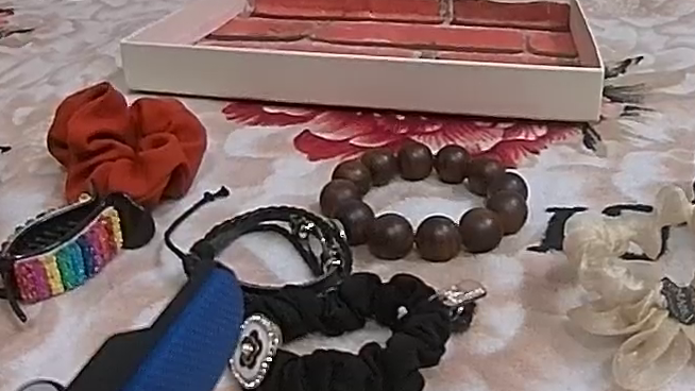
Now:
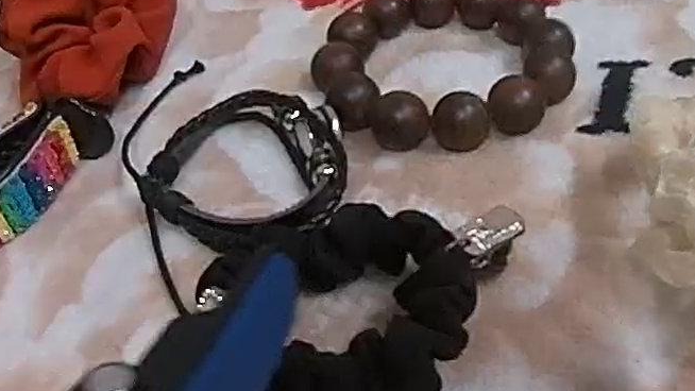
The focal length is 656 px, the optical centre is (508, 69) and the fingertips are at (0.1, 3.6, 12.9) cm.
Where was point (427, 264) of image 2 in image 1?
[415, 309]
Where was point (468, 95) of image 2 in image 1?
[443, 218]
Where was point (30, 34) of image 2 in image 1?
[86, 142]
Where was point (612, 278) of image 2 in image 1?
[551, 337]
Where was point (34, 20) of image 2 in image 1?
[90, 132]
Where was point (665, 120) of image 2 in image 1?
[589, 226]
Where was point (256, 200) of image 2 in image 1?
[277, 280]
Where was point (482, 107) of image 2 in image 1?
[455, 229]
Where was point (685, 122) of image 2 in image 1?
[607, 233]
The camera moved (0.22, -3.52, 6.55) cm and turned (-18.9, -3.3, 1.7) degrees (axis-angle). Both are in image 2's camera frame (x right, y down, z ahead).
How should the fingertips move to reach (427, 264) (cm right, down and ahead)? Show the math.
Match in image 1: (415, 309)
Lens distortion: noticeable, but triangulation still works here
With the camera's turn undone = (415, 309) rotated by (18.9, 3.3, -1.7) degrees = (462, 84)
Shift in y = 84 - 264 = -180 px
Pixels from centre = 84 - 69 = 15 px
Depth = (focal length * move down - pixels from centre * move ahead) / shift = (656 * (-3.52) - 15 * 6.55) / (-180) = (-2309.12 - 98.25) / (-180) = -2407.37 / (-180) = 13.4 cm
Right of the camera = (x - centre x) * depth / focal length = (427 - 508) * 13.4 / 656 = -1.7 cm
Down from the camera = (y - centre y) * depth / focal length = (264 - 69) * 13.4 / 656 = 4.0 cm
From the fingertips = (right, down, depth) - fingertips = (-1.7, 4.0, 13.4) - (0.1, 3.6, 12.9) = (-1.8, 0.4, 0.5) cm
If I closed now, would that point be between the fingertips? yes
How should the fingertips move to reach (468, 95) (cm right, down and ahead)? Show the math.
Match in image 1: (443, 218)
Lens distortion: small
With the camera's turn undone = (443, 218) rotated by (18.9, 3.3, -1.7) degrees = (483, 0)
Shift in y = 0 - 95 = -95 px
Pixels from centre = 0 - 69 = -69 px
Depth = (focal length * move down - pixels from centre * move ahead) / shift = (656 * (-3.52) - (-69) * 6.55) / (-95) = (-2309.12 - (-451.95)) / (-95) = -1857.17 / (-95) = 19.5 cm
Right of the camera = (x - centre x) * depth / focal length = (468 - 508) * 19.5 / 656 = -1.2 cm
Down from the camera = (y - centre y) * depth / focal length = (95 - 69) * 19.5 / 656 = 0.8 cm
From the fingertips = (right, down, depth) - fingertips = (-1.2, 0.8, 19.5) - (0.1, 3.6, 12.9) = (-1.3, -2.8, 6.6) cm
If I closed now, would that point be between the fingertips? no
